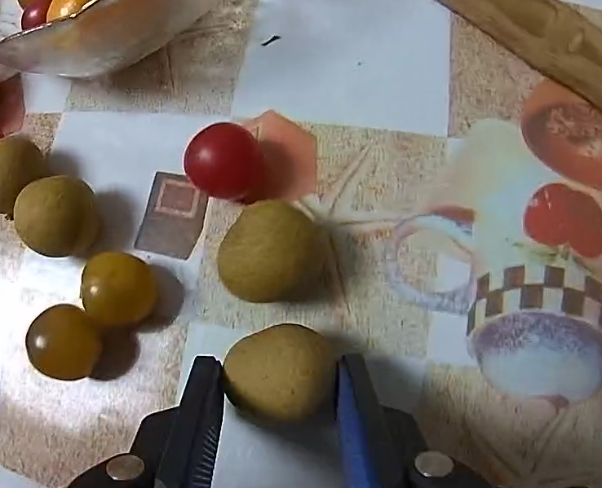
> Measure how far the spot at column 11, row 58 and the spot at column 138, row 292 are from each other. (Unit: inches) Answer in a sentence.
Taking depth into account, the spot at column 11, row 58 and the spot at column 138, row 292 are 3.2 inches apart.
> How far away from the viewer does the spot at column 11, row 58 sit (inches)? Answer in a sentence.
Looking through the camera, the spot at column 11, row 58 is about 5.0 inches away.
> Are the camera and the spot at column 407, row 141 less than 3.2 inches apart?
no
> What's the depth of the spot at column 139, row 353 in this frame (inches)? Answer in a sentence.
The spot at column 139, row 353 appears at a camera distance of 5.4 inches.
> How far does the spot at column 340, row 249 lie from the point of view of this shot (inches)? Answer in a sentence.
The depth of the spot at column 340, row 249 is 5.4 inches.
